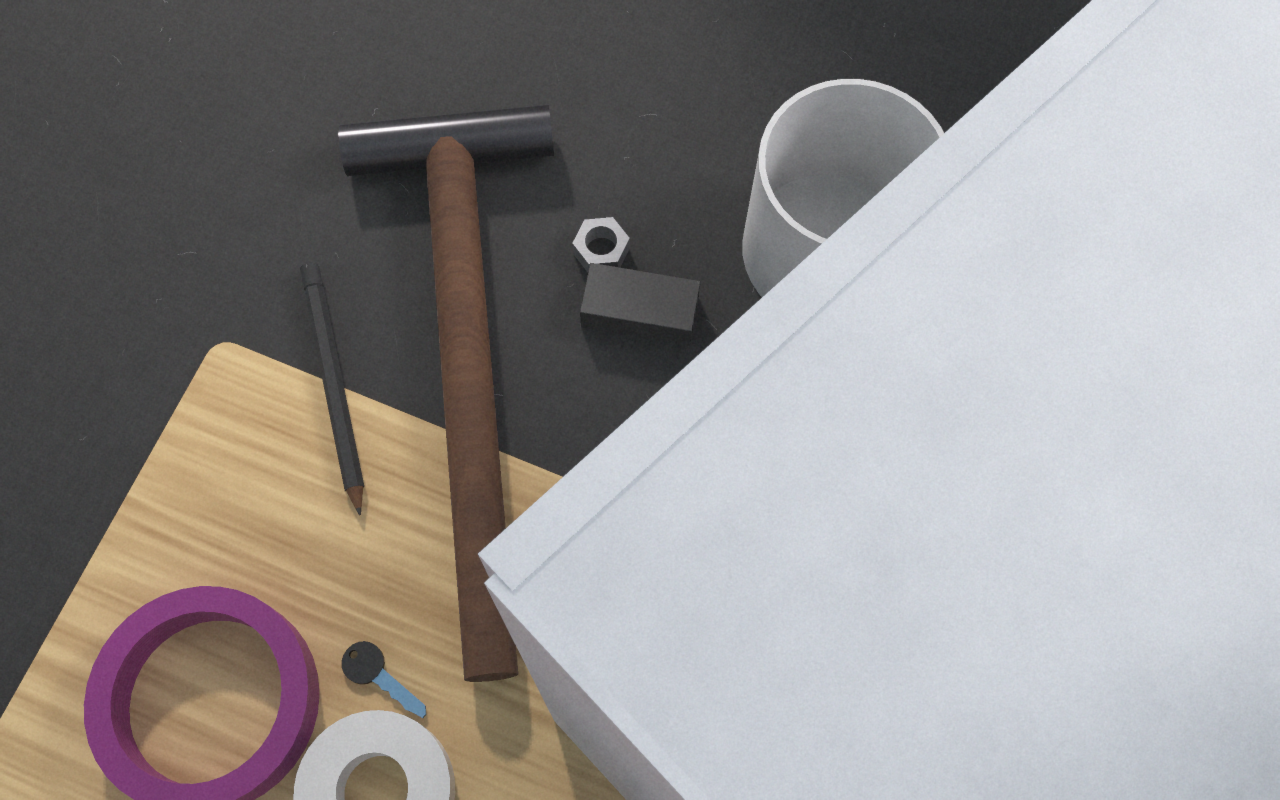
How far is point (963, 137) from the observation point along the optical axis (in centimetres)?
35.0

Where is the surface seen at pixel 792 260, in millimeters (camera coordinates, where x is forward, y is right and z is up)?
(626, 73, 66)

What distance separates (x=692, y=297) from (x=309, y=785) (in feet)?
0.962

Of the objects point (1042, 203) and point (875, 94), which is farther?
point (875, 94)

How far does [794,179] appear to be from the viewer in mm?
704

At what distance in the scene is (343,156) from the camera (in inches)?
26.90

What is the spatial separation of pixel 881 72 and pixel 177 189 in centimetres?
38.9

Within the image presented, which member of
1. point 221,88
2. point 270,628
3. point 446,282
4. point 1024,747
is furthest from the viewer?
point 221,88

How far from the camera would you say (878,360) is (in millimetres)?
330

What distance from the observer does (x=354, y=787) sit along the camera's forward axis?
601 mm

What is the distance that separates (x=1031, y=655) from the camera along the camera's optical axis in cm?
30.6

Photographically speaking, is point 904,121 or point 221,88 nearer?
point 904,121

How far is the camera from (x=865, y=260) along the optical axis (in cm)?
33.8

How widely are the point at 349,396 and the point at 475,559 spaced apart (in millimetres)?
116

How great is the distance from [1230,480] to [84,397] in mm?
547

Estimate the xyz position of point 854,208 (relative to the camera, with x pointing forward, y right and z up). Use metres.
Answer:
(0.700, 0.114, 0.102)

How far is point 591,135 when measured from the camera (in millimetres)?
718
